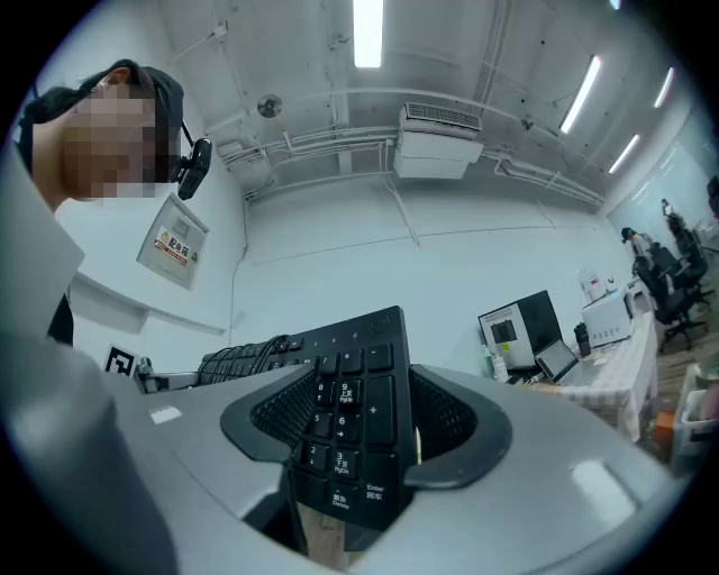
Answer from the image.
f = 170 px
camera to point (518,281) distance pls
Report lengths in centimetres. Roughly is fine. 40 centimetres
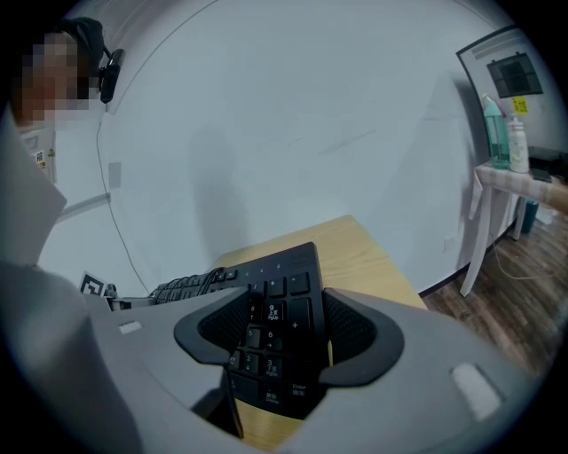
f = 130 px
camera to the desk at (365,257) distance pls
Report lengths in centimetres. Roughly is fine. 24 centimetres
